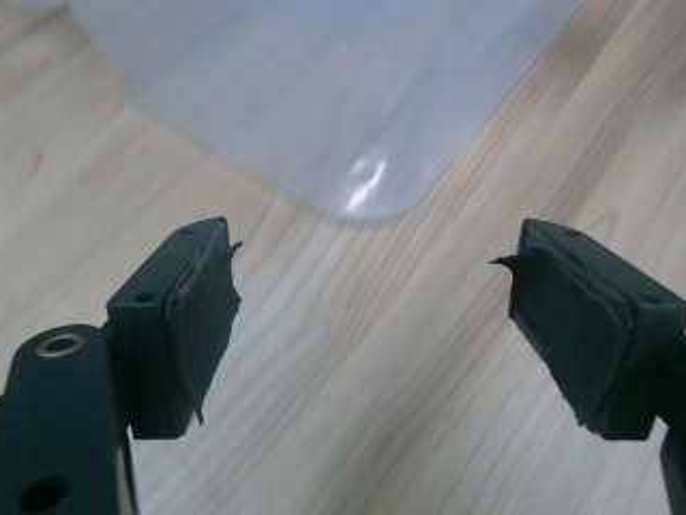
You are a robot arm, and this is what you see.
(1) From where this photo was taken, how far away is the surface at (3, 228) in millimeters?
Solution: 199
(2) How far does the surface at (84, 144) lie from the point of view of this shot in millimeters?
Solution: 222
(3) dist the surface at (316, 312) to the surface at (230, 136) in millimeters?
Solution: 100
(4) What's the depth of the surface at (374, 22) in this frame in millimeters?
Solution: 253
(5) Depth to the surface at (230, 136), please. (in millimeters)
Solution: 217
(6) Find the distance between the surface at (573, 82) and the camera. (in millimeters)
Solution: 219
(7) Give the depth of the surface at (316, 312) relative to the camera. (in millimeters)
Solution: 169
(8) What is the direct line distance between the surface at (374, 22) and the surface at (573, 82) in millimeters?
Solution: 108
